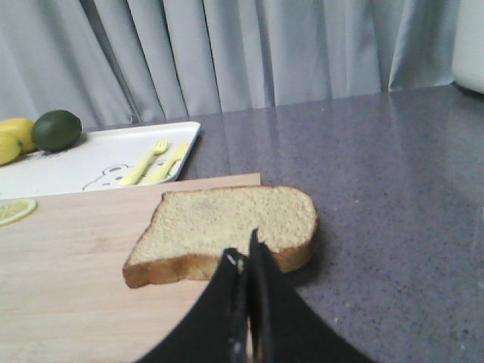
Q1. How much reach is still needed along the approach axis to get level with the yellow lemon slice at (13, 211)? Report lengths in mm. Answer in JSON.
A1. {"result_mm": 268}

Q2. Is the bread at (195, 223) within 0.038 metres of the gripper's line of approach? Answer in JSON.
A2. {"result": false}

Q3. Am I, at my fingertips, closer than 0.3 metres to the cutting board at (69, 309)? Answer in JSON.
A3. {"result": true}

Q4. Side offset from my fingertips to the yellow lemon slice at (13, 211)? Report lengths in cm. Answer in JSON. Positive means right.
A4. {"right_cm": -25.0}

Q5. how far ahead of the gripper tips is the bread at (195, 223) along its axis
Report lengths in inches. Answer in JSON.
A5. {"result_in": 6.8}

